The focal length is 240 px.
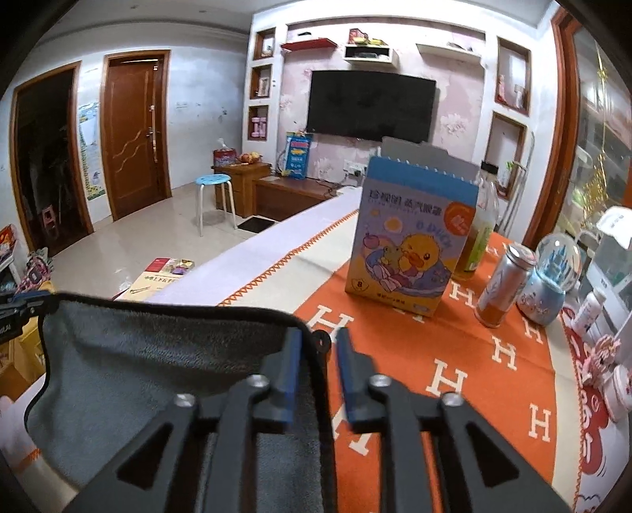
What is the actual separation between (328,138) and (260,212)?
3.242 ft

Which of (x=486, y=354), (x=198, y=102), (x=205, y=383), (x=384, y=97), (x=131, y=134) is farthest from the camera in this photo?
(x=198, y=102)

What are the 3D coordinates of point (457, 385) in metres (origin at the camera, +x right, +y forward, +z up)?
(0.149, 0.204, -0.121)

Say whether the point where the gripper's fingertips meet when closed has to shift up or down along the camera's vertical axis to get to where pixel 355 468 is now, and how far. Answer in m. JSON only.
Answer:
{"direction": "down", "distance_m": 0.117}

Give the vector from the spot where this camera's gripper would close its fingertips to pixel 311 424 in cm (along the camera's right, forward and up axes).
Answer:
(-0.5, 2.3, -7.5)

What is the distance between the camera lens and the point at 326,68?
1.61 m

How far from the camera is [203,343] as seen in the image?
0.551 ft

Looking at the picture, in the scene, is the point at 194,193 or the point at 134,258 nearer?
the point at 134,258

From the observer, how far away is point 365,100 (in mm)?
1595

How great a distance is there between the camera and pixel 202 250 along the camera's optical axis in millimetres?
1760

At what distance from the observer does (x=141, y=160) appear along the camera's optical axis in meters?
2.30

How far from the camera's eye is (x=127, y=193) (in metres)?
2.29

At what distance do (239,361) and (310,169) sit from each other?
234.5cm

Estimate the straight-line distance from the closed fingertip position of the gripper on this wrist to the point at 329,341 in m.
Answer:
0.12

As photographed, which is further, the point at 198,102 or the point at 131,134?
the point at 198,102

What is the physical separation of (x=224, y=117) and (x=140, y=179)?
1.57 metres

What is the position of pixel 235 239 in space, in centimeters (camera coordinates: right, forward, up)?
(-67.9, 192.5, 27.0)

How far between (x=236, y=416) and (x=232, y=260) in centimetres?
32.3

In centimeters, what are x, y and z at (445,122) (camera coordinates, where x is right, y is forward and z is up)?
(100.1, 141.8, 116.5)

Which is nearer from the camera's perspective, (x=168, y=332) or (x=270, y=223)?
(x=168, y=332)

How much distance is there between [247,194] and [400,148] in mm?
2167

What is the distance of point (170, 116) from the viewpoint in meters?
2.26

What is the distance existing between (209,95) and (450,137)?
10.337 feet

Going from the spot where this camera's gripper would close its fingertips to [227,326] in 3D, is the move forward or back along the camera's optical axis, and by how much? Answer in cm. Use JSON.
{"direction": "forward", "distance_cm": 3.5}

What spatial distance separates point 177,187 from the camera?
2.92m

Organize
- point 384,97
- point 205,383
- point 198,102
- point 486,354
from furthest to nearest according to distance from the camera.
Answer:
point 198,102, point 384,97, point 486,354, point 205,383

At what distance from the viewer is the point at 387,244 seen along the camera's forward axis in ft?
0.85
